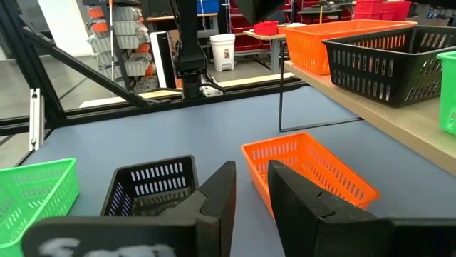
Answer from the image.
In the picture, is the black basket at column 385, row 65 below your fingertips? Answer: No.
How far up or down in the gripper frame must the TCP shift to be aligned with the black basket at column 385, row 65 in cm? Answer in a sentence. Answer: On the wrist cam picture, the black basket at column 385, row 65 is away from where the fingers aim, vertically, by 3.9 cm up.
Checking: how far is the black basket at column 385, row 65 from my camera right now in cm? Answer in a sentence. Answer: Looking through the camera, the black basket at column 385, row 65 is about 19.2 cm away.
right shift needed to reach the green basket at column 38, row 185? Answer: No
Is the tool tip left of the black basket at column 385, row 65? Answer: Yes
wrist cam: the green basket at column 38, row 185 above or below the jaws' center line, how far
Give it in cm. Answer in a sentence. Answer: Viewed through the wrist-mounted camera, the green basket at column 38, row 185 is displaced vertically from the gripper's boresight by 13.7 cm down.
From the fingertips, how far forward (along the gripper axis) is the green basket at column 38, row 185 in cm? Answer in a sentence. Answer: For the fingertips to be even with the green basket at column 38, row 185, the arm must advance 18.6 cm.
